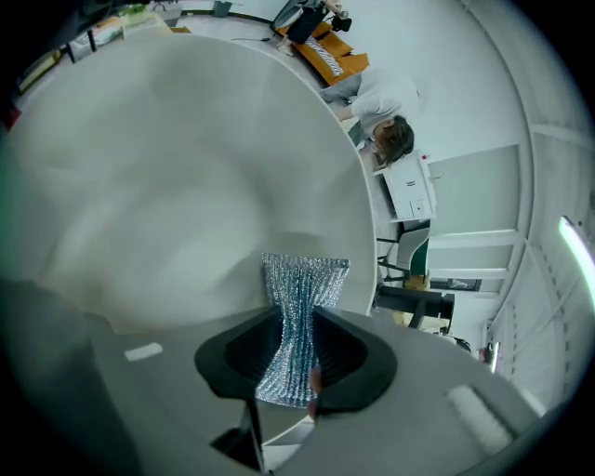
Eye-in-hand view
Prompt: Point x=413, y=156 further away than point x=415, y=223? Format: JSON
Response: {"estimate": false}

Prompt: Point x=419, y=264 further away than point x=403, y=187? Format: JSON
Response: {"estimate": true}

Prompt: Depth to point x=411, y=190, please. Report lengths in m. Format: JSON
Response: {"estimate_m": 1.67}

